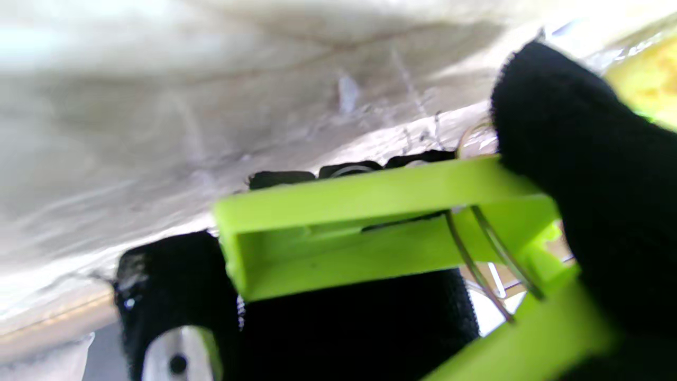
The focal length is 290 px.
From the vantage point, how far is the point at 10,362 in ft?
1.103
